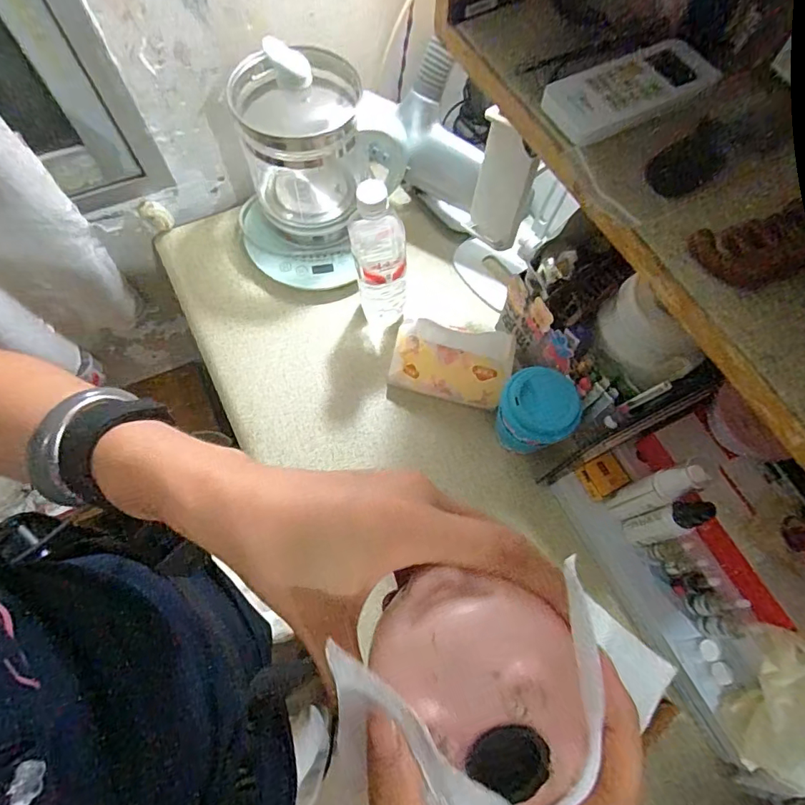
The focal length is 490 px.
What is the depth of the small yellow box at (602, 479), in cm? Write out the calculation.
Opposite edges: (584, 489), (621, 464)
Actual span ~ 5.0 cm
Apparent span = sqrt((621 - 584)**2 + (489 - 464)**2) = 45 px
Distance = focal length * actual span / apparent span = 490 * 5.0 / 45 = 54.4 cm
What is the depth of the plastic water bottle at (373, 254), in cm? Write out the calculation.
Opposite edges: (366, 179), (390, 326)
Actual span ~ 17.9 cm
Apparent span = sqrt((390 - 366)**2 + (326 - 179)**2) = 149 px
Distance = focal length * actual span / apparent span = 490 * 17.9 / 149 = 58.9 cm
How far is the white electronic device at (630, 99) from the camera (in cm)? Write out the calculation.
Opposite edges: (551, 122), (705, 59)
Actual span ~ 12.1 cm
Apparent span = sqrt((705 - 551)**2 + (122 - 59)**2) = 166 px
Distance = focal length * actual span / apparent span = 490 * 12.1 / 166 = 35.7 cm
